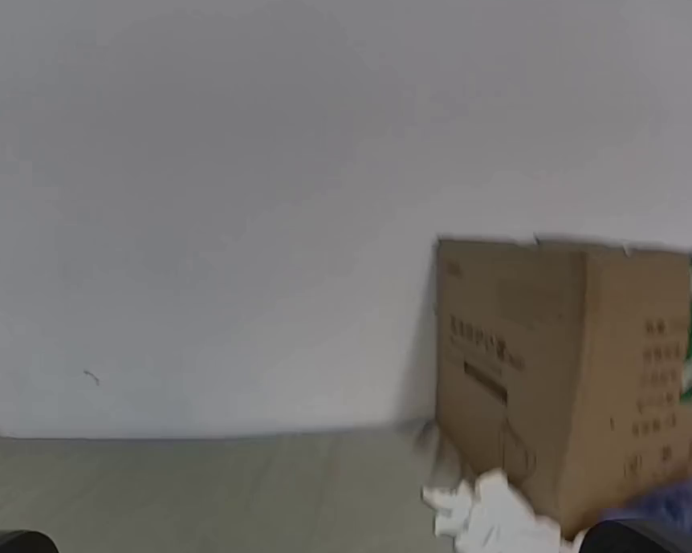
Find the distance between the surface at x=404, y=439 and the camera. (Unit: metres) 1.070 metres
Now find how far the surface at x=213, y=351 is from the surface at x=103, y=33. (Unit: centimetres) 89.9 centimetres
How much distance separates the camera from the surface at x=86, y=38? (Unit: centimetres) 98.2 centimetres
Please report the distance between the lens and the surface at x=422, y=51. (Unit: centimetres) 111.1 centimetres
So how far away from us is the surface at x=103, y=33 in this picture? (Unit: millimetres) 988 millimetres
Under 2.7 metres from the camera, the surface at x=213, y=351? yes
